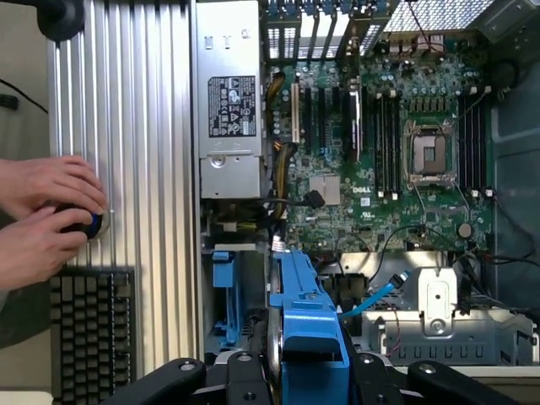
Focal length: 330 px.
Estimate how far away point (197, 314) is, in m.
0.353
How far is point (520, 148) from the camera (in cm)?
43.0
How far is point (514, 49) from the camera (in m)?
0.432
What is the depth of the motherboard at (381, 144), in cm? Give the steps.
Actual size ~ 28.1 cm
Opposite edges: (379, 52), (384, 241)
Size in the image = sqrt((384 - 379)**2 + (241 - 52)**2) = 189 px
Distance = focal length * actual size / size in the image = 330 * 28.1 / 189 = 49.1 cm
